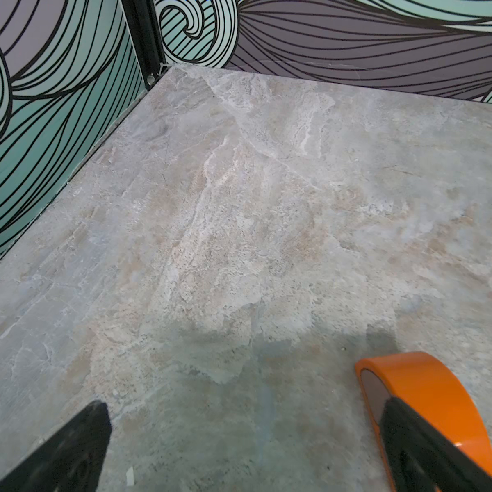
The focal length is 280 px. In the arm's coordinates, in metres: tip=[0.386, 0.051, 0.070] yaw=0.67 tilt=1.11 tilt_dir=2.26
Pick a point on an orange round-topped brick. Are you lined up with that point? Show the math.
Orange round-topped brick: at (427, 383)
Where the gripper would land, going straight down: (249, 430)
Error right in the picture ≈ 0.083 m
Error up in the picture ≈ 0.013 m
Picture right, in the arm's axes = (cos(yaw), sin(yaw)) = (cos(0.67), sin(0.67)) = (0.784, 0.621)
Picture up, in the arm's axes = (-sin(yaw), cos(yaw)) = (-0.621, 0.784)
Move = error right * picture right + error up * picture up = 0.083 * (0.784, 0.621) + 0.013 * (-0.621, 0.784) = (0.057, 0.062) m
Target = tip + move = (0.386, 0.051) + (0.057, 0.062) = (0.443, 0.113) m
Length of the move = sqrt(0.057^2 + 0.062^2) = 0.084 m
Lined up (within 0.02 m)? 0.084 >= 0.02, so no
